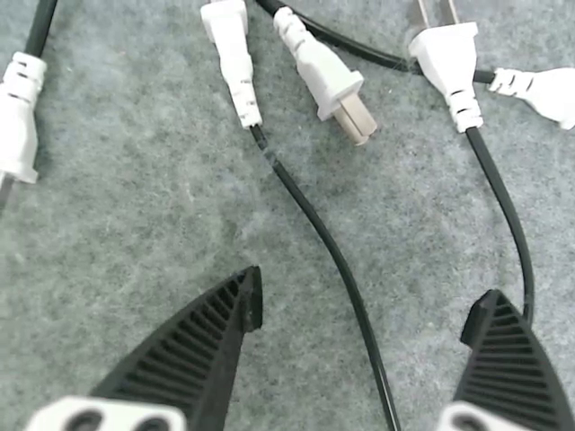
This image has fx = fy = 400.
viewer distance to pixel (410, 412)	14 centimetres
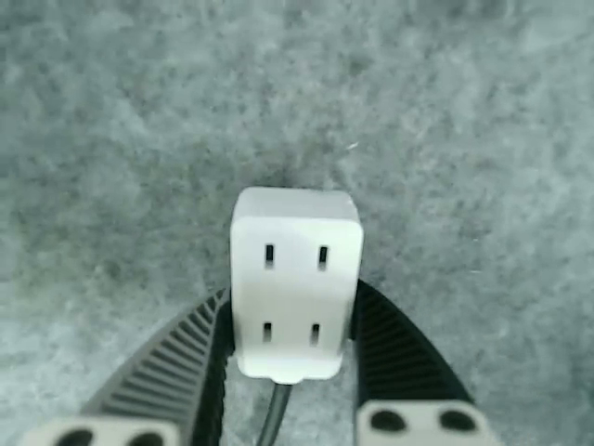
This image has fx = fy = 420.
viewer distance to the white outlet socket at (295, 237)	9 centimetres
